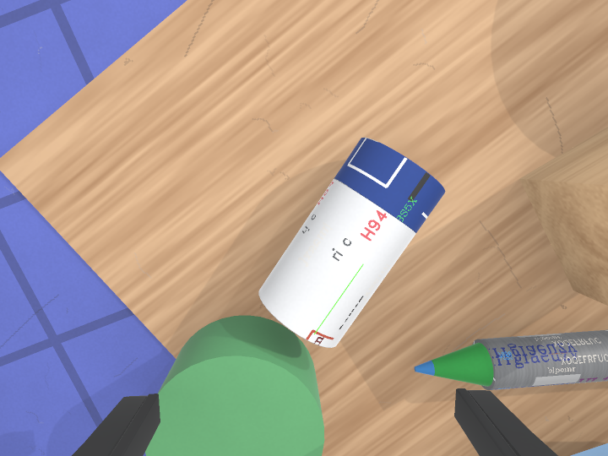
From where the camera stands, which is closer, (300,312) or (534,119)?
(300,312)

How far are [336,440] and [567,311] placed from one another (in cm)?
8.7

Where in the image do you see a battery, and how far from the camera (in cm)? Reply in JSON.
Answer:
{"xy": [350, 242], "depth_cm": 9.3}

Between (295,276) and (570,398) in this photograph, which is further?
(570,398)

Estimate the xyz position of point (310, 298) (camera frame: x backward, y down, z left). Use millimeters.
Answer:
(-95, 17, -2)

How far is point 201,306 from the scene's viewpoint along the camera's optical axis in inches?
4.74

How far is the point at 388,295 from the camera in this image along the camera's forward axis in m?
0.12

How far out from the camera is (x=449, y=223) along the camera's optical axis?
120mm

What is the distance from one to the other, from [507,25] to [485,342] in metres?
0.09

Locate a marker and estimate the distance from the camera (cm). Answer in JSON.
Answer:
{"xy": [526, 361], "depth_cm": 11.4}

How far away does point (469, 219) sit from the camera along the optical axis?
4.74 inches

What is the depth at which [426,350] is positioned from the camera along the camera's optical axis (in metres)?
0.13

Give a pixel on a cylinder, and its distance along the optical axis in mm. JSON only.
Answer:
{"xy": [241, 394], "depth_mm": 98}

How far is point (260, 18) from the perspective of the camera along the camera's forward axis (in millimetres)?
108

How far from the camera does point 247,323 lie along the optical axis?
0.12 metres

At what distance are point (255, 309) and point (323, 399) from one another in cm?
3.8

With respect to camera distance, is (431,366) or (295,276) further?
(431,366)

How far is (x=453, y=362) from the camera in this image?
117mm

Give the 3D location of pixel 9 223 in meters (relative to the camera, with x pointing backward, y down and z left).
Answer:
(-0.114, -0.001, 0.085)

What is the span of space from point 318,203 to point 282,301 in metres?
0.03
